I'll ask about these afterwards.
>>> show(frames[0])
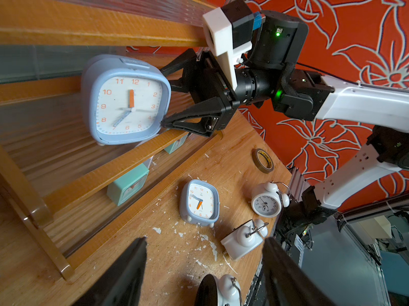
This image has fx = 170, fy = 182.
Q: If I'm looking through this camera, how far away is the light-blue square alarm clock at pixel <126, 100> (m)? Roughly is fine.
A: Roughly 0.19 m.
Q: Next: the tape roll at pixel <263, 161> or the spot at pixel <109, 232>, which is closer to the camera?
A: The spot at pixel <109, 232>.
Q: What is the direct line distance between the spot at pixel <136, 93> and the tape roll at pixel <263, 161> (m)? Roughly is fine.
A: Roughly 0.61 m.
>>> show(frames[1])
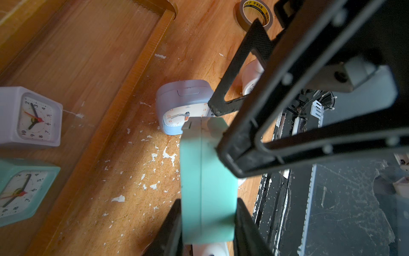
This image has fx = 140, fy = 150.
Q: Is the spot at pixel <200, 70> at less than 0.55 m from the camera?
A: Yes.
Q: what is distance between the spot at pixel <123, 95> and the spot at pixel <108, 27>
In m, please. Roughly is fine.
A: Roughly 0.15 m.
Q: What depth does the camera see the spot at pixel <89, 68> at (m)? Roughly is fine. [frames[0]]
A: Roughly 0.17 m.
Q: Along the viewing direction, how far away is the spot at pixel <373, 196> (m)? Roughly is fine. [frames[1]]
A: Roughly 0.36 m.
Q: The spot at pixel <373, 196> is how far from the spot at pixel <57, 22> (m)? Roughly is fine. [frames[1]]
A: Roughly 0.78 m.
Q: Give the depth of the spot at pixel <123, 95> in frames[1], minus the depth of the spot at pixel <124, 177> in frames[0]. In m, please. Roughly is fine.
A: -0.05 m.
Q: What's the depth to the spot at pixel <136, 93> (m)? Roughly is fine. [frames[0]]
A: Roughly 0.19 m.
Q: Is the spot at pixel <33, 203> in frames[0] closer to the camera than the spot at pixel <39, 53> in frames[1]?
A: Yes.
